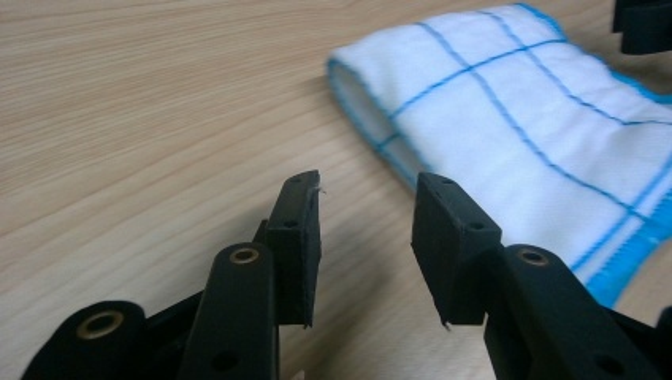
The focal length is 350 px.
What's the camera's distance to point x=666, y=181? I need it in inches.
4.8 inches
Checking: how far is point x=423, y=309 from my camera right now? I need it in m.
0.112 meters
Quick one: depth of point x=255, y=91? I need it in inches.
5.9 inches
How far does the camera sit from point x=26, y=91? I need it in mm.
129 millimeters
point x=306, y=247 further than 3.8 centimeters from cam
Yes
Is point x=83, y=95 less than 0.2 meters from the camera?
Yes
